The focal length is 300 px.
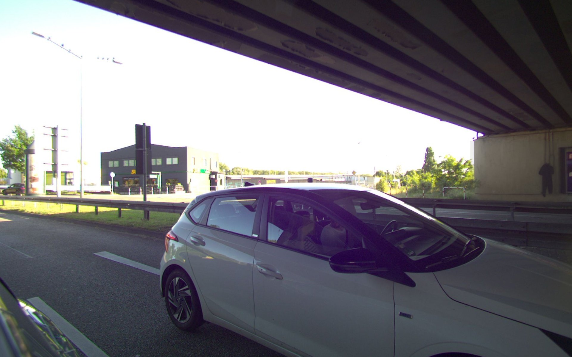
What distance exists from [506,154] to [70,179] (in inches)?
2831

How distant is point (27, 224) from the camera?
11.9m

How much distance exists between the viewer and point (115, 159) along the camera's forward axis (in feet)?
171

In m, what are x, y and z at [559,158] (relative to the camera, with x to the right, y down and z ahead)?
(17.39, -1.15, 18.57)

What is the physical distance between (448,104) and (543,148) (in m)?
10.4

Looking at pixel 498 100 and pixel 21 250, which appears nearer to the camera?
pixel 21 250

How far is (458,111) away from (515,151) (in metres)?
8.34

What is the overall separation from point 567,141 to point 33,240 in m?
26.8

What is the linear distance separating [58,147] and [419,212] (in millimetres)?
24992

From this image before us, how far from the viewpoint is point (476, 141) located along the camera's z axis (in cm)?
2159

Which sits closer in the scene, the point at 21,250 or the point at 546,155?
the point at 21,250

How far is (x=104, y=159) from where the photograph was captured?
2079 inches

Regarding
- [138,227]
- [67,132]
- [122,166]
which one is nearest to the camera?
[138,227]

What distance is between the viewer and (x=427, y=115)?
15907mm

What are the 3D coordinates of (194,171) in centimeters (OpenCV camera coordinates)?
(-1451, -91, 4950)

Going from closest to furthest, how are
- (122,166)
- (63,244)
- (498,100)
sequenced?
(63,244)
(498,100)
(122,166)

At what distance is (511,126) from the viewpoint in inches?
767

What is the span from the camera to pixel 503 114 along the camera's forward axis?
639 inches

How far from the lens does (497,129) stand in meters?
20.3

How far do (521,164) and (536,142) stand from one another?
162 centimetres

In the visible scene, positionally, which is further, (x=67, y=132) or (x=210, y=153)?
(x=210, y=153)

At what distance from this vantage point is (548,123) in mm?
21400

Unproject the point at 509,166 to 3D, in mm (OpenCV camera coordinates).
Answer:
(15481, -752, 20190)
